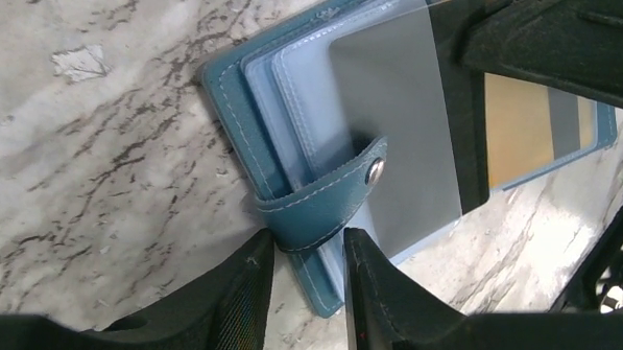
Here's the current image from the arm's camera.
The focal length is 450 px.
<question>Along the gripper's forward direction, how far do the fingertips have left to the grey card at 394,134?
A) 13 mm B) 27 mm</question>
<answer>B</answer>
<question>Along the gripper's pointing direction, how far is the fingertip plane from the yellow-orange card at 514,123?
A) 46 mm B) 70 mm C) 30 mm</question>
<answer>A</answer>
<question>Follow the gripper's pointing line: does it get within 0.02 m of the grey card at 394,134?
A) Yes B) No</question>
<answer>B</answer>
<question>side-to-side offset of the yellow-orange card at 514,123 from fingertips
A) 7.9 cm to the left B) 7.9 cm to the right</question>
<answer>B</answer>
